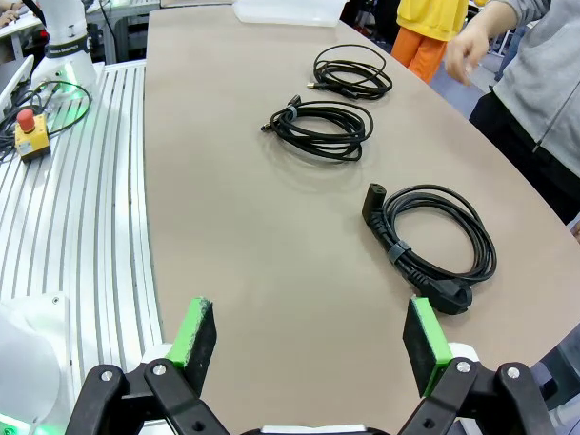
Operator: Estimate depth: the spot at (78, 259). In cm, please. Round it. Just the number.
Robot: 46
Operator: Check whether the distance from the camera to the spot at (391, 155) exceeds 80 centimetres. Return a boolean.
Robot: false
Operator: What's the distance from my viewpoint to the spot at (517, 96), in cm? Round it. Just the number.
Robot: 62
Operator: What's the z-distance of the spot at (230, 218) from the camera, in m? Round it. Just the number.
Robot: 0.36
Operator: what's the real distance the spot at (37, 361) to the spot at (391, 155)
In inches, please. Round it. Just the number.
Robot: 21
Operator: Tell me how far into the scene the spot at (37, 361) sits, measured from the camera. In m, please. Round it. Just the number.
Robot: 0.30
